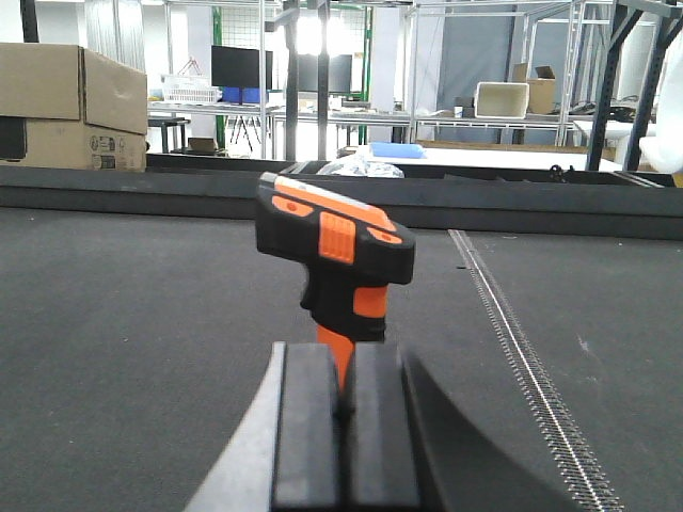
<question>How far away does the spot at x=668, y=217 sit from the point where this was shot? In mm, please. Number only.</question>
<answer>910</answer>
<question>Range to the spot at x=542, y=442? In mm, please. Number only.</question>
<answer>385</answer>
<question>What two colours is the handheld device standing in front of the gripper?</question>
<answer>Black and orange</answer>
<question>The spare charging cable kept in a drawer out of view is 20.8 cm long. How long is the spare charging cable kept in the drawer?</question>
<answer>20.8 cm</answer>
<question>Out of the spot at x=575, y=470 and the spot at x=493, y=317, which is closer in?</question>
<answer>spot at x=575, y=470</answer>
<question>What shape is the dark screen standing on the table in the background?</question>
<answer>It is rectangular.</answer>
<question>Which is the closer of the two, the scanner gun at pixel x=336, y=240 or the spot at x=634, y=310?</question>
<answer>scanner gun at pixel x=336, y=240</answer>
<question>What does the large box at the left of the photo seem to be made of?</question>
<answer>It seems to be made of cardboard.</answer>
